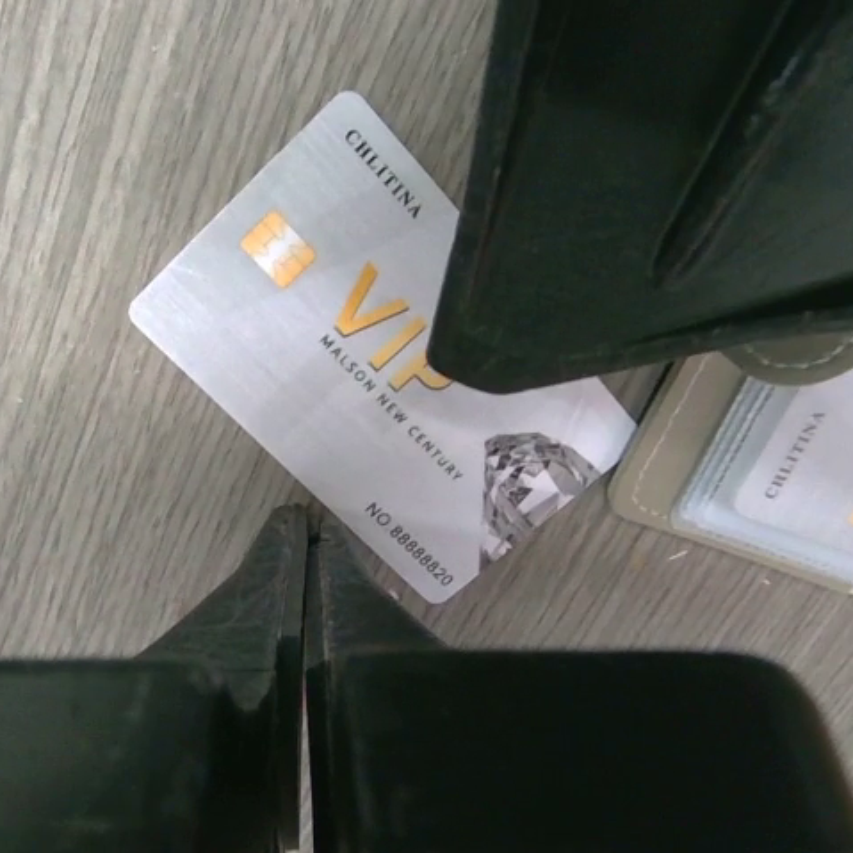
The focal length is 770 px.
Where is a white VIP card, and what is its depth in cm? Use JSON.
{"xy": [285, 310], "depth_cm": 13.6}
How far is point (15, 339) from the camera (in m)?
0.135
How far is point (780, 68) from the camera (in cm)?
6.4
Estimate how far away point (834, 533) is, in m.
0.146
